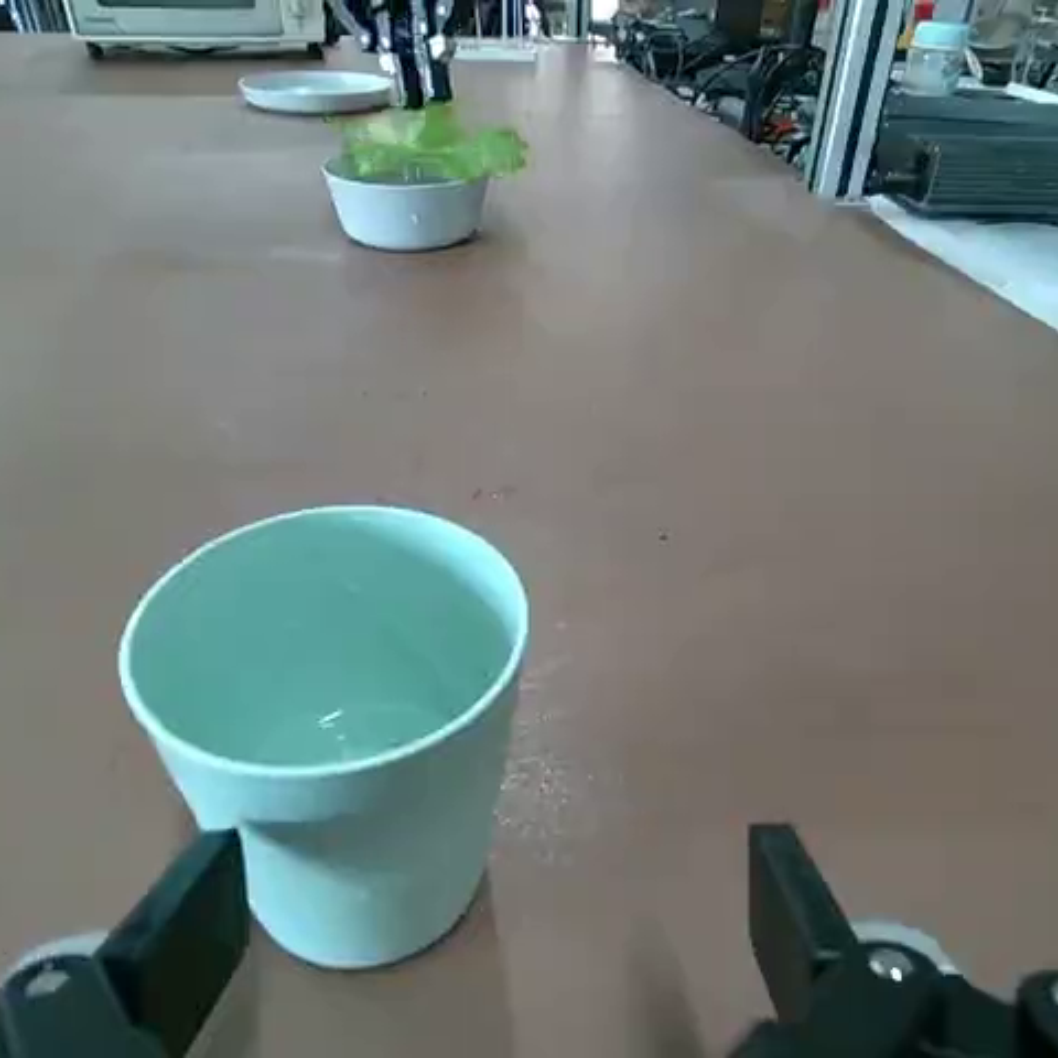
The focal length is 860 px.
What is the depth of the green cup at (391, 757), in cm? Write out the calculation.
Physical size ≈ 9.9 cm
Endpoints: (253, 523), (474, 897)
Size in pixels = √((474 − 253)² + (897 − 523)²) = 434 px
Distance from the camera = focal length × physical size / size in pixels = 860 × 9.9 / 434 = 19.6 cm
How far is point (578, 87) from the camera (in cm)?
121.6
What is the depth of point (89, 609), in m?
0.29
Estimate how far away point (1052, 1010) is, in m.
0.09
